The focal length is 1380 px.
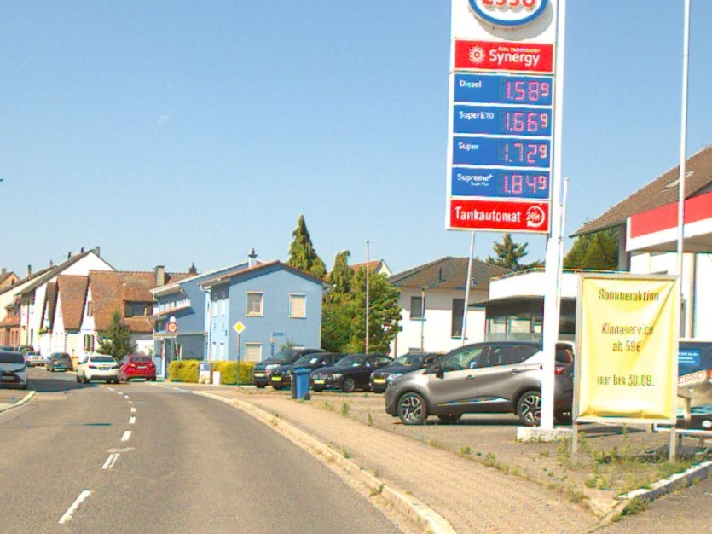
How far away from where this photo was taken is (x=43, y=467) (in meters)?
17.7

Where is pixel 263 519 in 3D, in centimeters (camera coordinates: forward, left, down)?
(1271, 87, 224)

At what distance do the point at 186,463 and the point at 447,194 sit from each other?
6.08 m

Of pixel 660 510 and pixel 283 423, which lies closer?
pixel 660 510

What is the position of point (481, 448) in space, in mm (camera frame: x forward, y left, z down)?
(19192, -1740, 2408)

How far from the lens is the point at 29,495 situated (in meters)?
14.4

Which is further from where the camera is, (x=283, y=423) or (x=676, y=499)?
(x=283, y=423)

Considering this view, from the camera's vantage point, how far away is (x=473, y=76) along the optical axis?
21884 millimetres

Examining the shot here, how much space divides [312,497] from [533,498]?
7.97 ft

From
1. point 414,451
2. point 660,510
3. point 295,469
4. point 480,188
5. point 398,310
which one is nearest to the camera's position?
point 660,510

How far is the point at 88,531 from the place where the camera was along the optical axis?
11.5 meters

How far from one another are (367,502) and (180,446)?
8.54 m

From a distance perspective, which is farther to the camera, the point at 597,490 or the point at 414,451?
the point at 414,451

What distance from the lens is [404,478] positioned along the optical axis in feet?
51.0

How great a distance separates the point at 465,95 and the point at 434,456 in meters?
5.86

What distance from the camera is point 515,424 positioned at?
1020 inches

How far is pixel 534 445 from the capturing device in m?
20.3

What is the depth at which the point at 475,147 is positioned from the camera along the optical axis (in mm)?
21773

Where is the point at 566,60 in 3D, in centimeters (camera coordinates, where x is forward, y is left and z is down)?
(2208, -329, -307)

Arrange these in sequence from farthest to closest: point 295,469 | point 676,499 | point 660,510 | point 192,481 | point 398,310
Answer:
1. point 398,310
2. point 295,469
3. point 192,481
4. point 676,499
5. point 660,510

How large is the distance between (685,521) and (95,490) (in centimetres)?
630

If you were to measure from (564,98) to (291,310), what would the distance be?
5746cm

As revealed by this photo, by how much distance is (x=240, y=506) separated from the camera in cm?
1354
